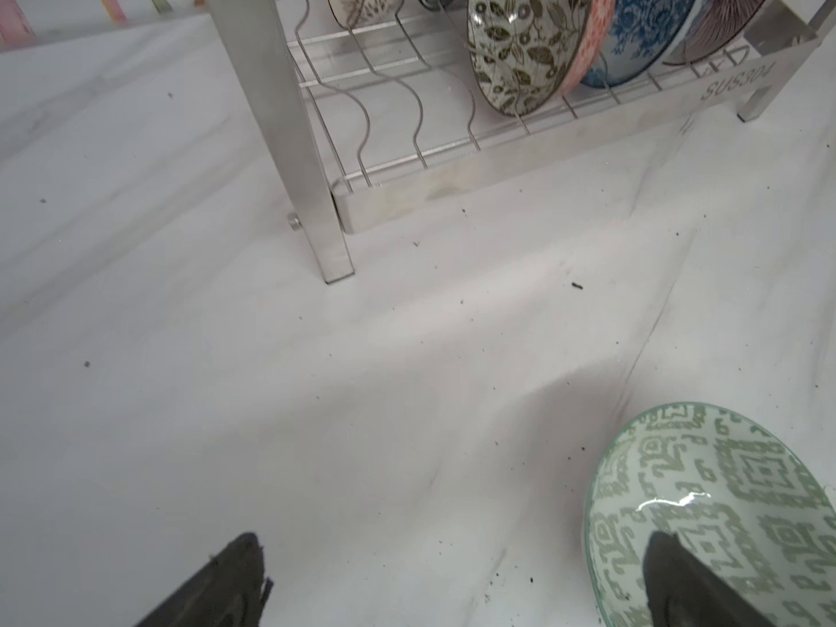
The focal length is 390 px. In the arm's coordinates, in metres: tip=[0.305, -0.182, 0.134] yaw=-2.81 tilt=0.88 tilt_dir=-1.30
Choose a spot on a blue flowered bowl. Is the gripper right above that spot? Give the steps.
Blue flowered bowl: pixel (634, 25)
Going straight down, the gripper lands at: (435, 535)
Gap right in the picture ~ 0.151 m
Gap up in the picture ~ 0.333 m
Picture right, in the arm's axes = (cos(yaw), sin(yaw)) = (cos(-2.81), sin(-2.81)) = (-0.946, -0.326)
Picture up, in the arm's axes = (-sin(yaw), cos(yaw)) = (0.326, -0.946)
Move = gap right * picture right + gap up * picture up = 0.151 * (-0.946, -0.326) + 0.333 * (0.326, -0.946) = (-0.034, -0.364) m
Goal = tip + move = (0.305, -0.182) + (-0.034, -0.364) = (0.271, -0.546) m
Length of the move = sqrt((-0.034)**2 + (-0.364)**2) = 0.366 m
Lined up (within 0.02 m)? 0.366 >= 0.02, so no
